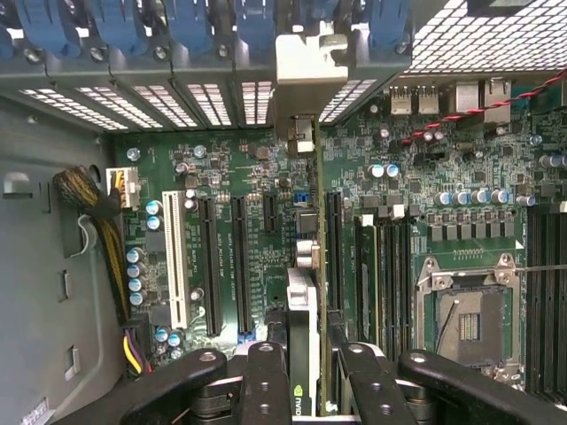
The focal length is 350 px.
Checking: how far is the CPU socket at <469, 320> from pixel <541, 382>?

approx 7.3 cm

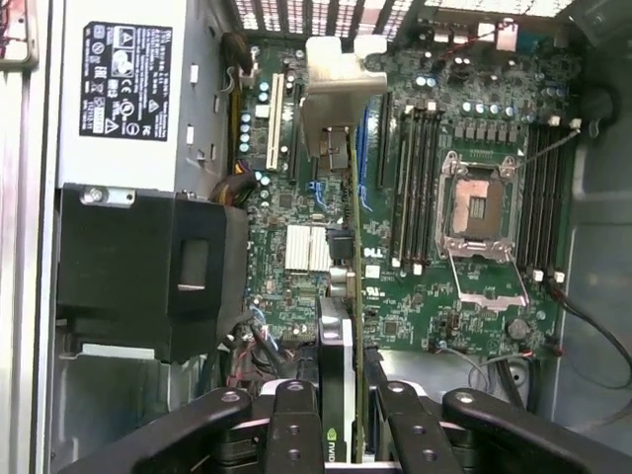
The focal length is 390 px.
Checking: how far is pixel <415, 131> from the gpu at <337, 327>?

approx 27.2 cm

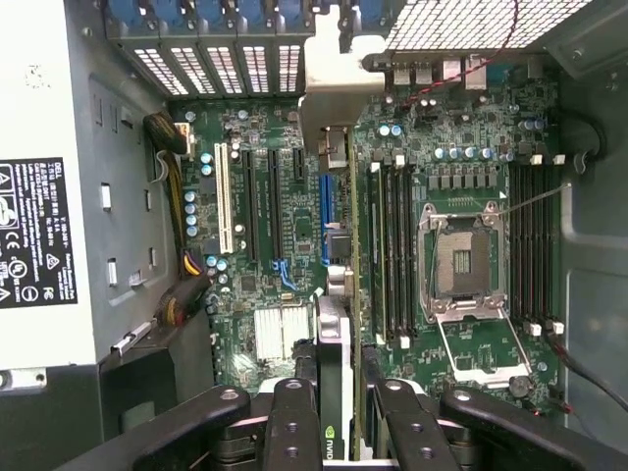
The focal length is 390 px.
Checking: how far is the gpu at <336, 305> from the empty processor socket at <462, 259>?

approx 21.5 cm

